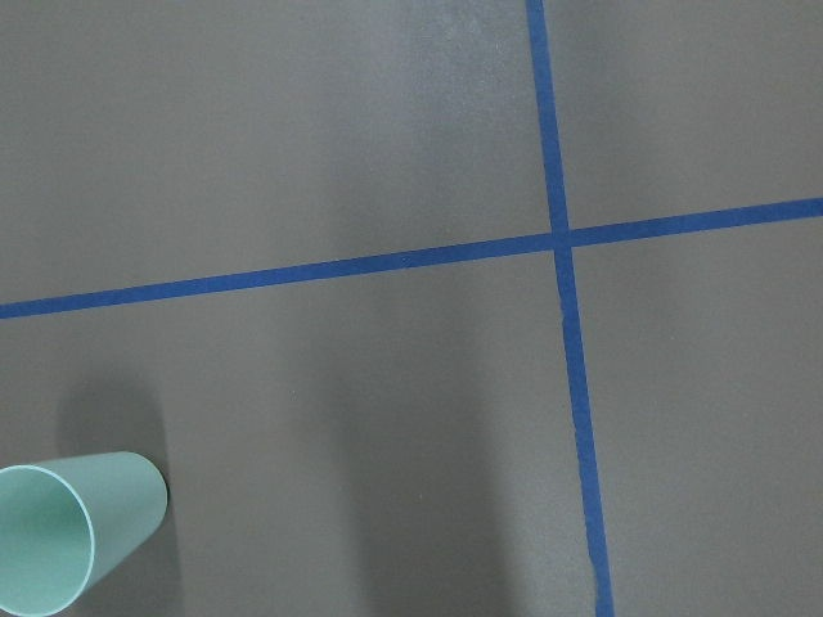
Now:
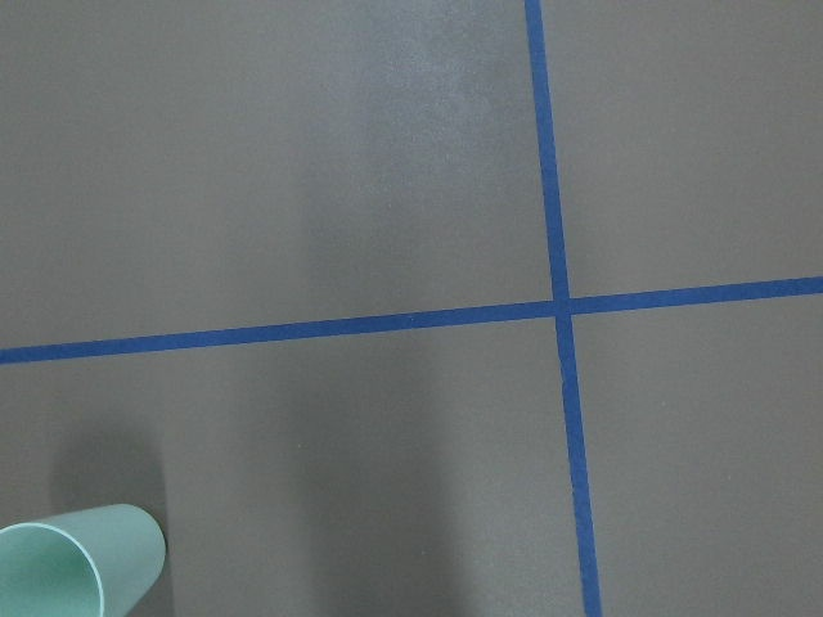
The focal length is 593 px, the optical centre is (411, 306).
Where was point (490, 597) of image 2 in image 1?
[491, 539]
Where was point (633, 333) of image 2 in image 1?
[638, 264]
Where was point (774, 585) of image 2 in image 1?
[793, 526]
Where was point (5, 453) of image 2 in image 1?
[13, 405]
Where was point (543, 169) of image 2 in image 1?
[538, 91]
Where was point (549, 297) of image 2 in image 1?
[547, 229]
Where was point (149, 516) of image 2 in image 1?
[150, 463]
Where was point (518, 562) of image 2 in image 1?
[520, 504]
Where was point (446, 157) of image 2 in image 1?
[435, 85]
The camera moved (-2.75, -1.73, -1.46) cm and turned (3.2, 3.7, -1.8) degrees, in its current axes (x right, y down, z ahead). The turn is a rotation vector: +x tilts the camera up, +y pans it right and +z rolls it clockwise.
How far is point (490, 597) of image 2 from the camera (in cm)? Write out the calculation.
Match in image 1: (491, 539)
Lens distortion: small
With the camera's turn undone = (491, 539) rotated by (-3.2, -3.7, 1.8) degrees = (446, 578)
Disparity in x = 446 - 490 = -44 px
Pixels from centre = 446 - 411 = 35 px
Depth = (focal length × move right - pixels from centre × move ahead) / disparity = (593 × (-2.75) - 35 × (-1.46)) / (-44) = (-1630.75 - (-51.1)) / (-44) = -1579.65 / (-44) = 35.9 cm
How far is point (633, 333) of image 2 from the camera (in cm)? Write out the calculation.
Match in image 1: (638, 264)
Lens distortion: small
With the camera's turn undone = (638, 264) rotated by (-3.2, -3.7, 1.8) degrees = (595, 304)
Disparity in x = 595 - 633 = -38 px
Pixels from centre = 595 - 411 = 184 px
Depth = (focal length × move right - pixels from centre × move ahead) / disparity = (593 × (-2.75) - 184 × (-1.46)) / (-38) = (-1630.75 - (-268.64)) / (-38) = -1362.11 / (-38) = 35.8 cm
